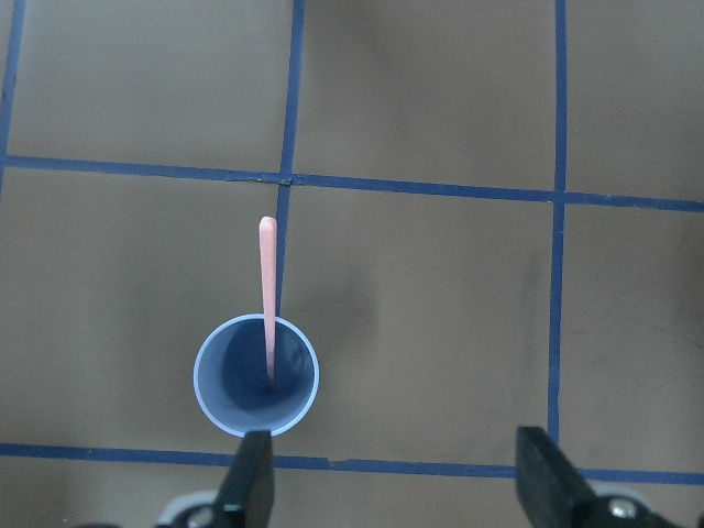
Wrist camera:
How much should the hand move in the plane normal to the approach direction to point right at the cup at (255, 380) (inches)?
left 3.7 and down 2.5
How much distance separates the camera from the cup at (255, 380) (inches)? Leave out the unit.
16.6
